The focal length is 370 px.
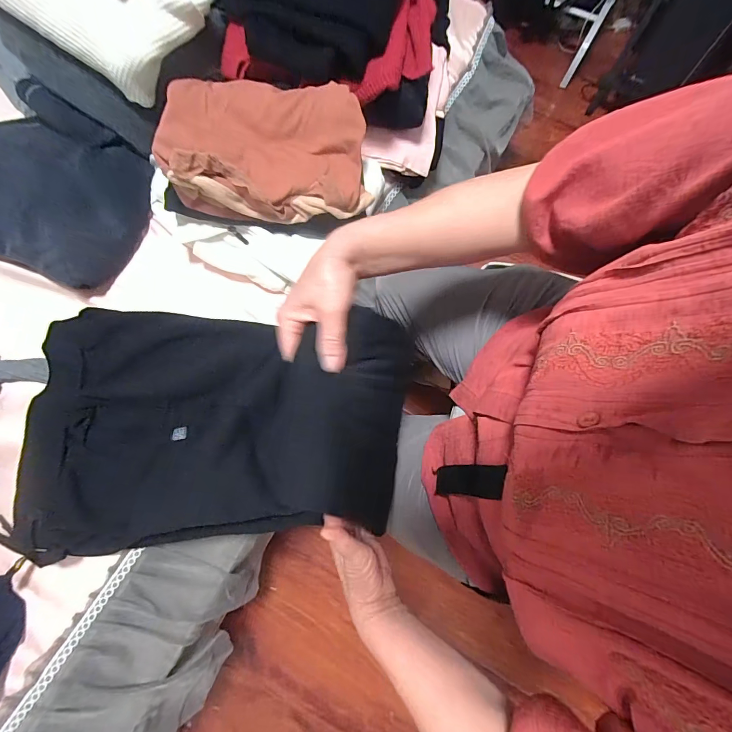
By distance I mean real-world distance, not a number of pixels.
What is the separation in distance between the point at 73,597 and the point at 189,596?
150 millimetres

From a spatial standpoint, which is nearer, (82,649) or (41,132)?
(82,649)

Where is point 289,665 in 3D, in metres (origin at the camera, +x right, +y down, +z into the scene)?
(-0.179, 0.693, 0.850)

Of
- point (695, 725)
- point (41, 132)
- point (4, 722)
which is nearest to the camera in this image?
point (695, 725)

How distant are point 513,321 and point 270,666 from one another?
3.064ft

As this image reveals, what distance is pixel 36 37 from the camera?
0.54 metres

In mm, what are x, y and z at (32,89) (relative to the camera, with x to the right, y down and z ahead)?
(-540, -447, 582)

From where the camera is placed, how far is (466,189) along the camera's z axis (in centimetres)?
34.8

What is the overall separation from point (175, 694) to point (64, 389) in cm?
52.2

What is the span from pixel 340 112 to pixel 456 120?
1.169ft

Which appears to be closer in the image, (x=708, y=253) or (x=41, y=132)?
(x=708, y=253)

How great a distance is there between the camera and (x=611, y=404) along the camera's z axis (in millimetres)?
237

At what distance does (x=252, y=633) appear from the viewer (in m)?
0.86

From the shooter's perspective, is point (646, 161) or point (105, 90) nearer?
point (646, 161)

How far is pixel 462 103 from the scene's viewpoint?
0.76m

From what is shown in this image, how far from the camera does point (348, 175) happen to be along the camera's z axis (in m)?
0.54

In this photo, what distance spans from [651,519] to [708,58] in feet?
5.32

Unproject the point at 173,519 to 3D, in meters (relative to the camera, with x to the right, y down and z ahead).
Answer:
(-0.254, 0.201, 0.479)

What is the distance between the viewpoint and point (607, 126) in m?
0.30

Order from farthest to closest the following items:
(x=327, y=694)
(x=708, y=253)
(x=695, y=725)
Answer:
1. (x=327, y=694)
2. (x=708, y=253)
3. (x=695, y=725)

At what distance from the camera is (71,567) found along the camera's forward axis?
497 millimetres

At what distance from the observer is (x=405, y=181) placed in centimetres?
67.9
